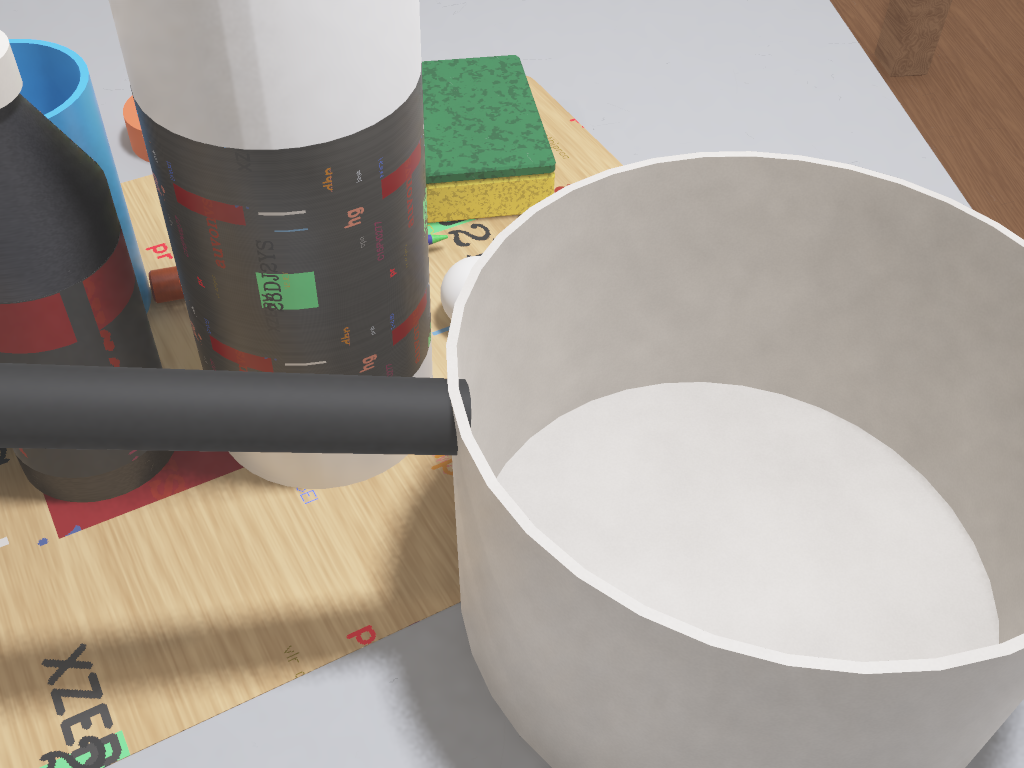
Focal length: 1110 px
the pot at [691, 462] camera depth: 17.0 inches
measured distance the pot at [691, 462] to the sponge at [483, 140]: 7.7 inches
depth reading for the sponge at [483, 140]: 20.9 inches
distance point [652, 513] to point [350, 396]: 6.3 inches
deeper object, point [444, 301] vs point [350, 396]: Point [444, 301]
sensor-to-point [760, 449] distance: 17.2 inches
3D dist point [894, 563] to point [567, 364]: 5.5 inches
